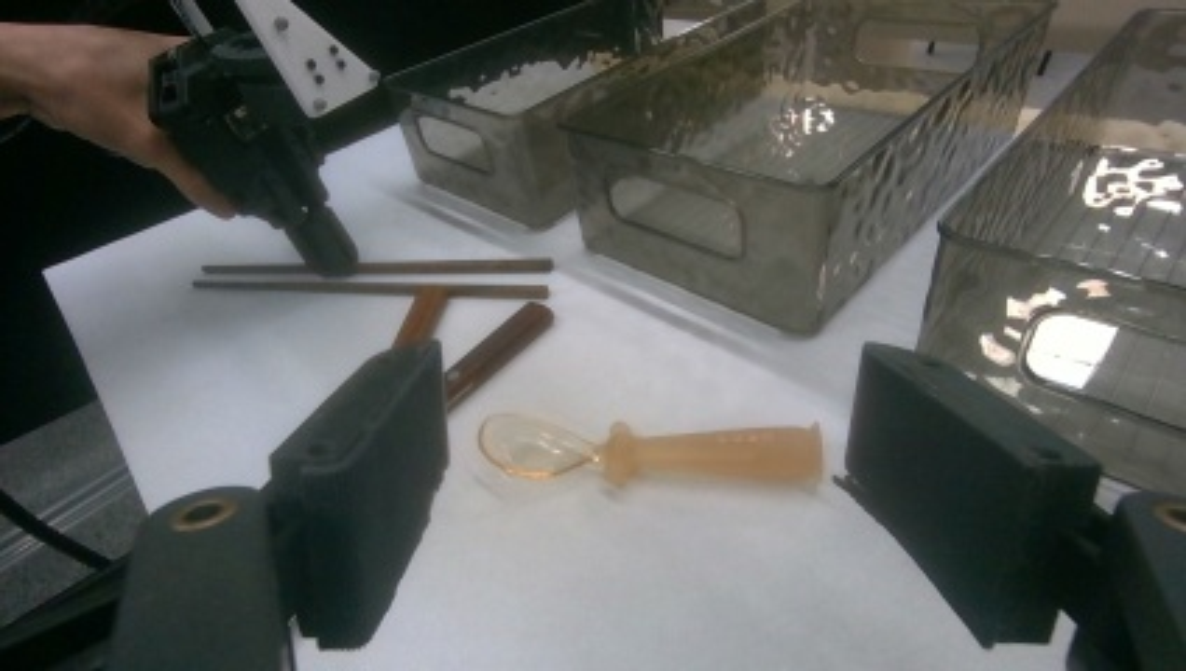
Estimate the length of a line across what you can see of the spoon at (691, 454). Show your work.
Real size ≈ 13.6 cm
Endpoints: (479, 446), (820, 459)
Apparent size = √((820 − 479)² + (459 − 446)²) = 341 px
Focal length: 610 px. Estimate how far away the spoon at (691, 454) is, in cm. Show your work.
Distance = focal length × real size ÷ apparent size = 610 × 13.6 ÷ 341 = 24.3 cm
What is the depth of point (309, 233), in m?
0.35
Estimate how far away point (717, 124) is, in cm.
41.3
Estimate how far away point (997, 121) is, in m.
0.35
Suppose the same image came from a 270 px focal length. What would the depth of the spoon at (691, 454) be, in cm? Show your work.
Distance = focal length × real size ÷ apparent size = 270 × 13.6 ÷ 341 = 10.8 cm
